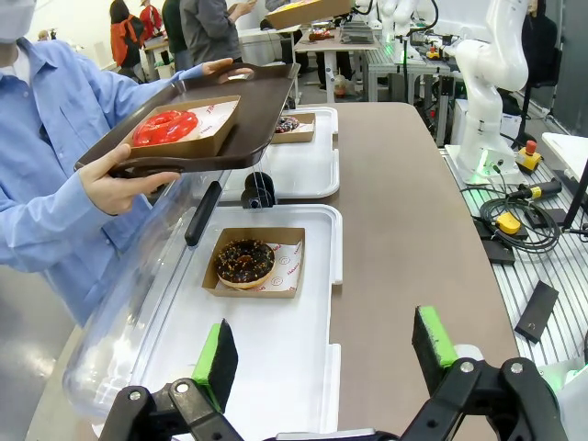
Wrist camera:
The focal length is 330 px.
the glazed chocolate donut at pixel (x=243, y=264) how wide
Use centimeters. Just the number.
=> 9.0
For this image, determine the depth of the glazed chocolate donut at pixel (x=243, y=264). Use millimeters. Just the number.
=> 498
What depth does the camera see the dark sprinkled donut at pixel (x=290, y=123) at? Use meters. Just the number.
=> 0.876
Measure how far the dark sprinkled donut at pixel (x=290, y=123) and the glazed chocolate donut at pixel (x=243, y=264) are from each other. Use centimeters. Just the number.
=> 50.9
